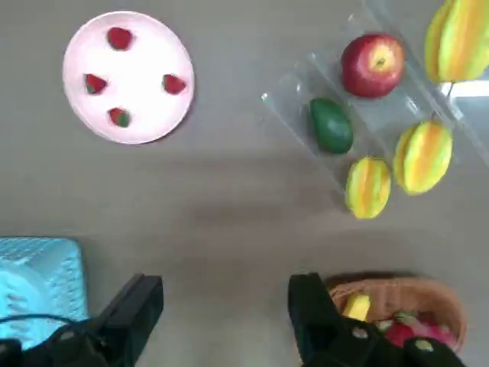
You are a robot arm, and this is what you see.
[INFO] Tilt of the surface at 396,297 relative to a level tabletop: 2°
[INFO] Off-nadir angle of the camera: 14°
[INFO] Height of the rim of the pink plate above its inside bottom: 14 mm
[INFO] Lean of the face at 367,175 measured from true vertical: 61°
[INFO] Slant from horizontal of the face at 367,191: 25°
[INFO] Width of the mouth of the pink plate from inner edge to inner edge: 186 mm
